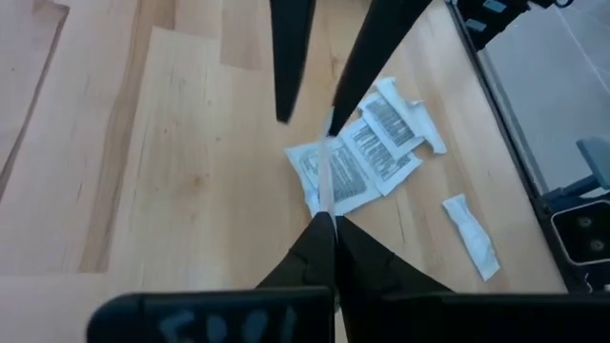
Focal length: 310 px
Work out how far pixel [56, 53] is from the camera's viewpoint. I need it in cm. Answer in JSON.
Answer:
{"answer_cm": 16.5}
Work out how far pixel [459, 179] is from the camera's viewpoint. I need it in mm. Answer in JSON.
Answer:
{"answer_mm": 249}
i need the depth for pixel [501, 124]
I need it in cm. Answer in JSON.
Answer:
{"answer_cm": 31.1}
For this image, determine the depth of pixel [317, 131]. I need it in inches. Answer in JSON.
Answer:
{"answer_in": 8.4}
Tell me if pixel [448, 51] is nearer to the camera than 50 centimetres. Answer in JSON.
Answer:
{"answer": true}
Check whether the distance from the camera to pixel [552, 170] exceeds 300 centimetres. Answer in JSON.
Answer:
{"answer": false}
